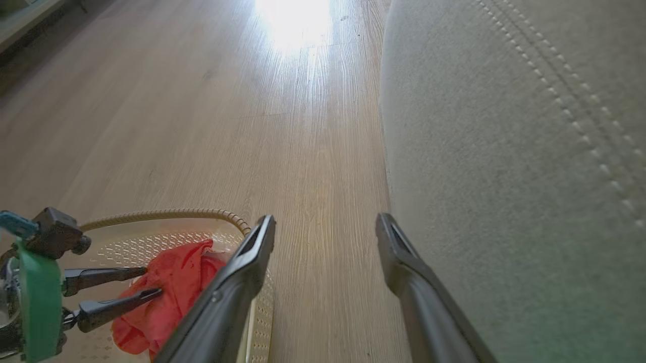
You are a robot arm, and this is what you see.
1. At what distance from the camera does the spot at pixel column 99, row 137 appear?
Its depth is about 67.3 cm.
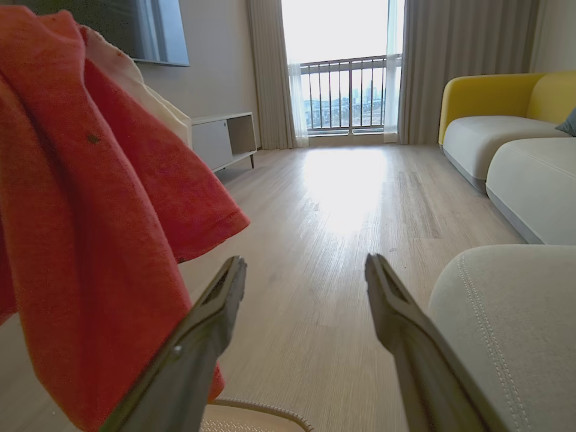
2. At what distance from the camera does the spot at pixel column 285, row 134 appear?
Its depth is about 363.2 cm.
